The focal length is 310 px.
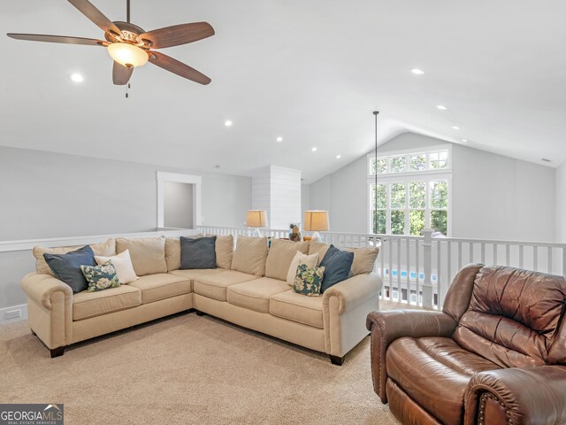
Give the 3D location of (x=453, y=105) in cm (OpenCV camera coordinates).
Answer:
(227, -142, 410)

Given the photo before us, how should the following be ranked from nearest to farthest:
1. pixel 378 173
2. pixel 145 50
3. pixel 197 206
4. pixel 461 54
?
pixel 145 50, pixel 461 54, pixel 197 206, pixel 378 173

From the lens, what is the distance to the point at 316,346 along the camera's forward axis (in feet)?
9.16

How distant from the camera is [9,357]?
289 cm

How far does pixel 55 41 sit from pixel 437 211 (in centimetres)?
820

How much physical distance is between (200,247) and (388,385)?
124 inches

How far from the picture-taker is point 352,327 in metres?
2.85

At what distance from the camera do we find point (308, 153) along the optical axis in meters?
7.45

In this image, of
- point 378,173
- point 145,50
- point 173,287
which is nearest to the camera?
point 145,50

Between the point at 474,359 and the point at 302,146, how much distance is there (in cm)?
569

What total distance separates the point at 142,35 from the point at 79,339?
2812 millimetres

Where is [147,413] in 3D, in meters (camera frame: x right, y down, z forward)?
(-0.92, 1.36, 2.07)

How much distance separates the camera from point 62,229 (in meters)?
4.70

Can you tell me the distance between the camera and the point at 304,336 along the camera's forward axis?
2863mm

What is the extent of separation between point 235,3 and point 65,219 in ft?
13.2

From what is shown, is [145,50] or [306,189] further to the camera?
[306,189]

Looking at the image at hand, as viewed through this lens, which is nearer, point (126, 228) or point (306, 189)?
point (126, 228)

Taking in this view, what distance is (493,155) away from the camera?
711 cm

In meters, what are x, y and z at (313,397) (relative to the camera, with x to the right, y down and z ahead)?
(0.22, 1.35, 2.25)

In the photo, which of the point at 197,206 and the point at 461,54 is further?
the point at 197,206

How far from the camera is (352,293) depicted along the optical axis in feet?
9.09

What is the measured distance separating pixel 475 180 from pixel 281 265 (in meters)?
6.01

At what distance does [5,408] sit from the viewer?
7.02ft
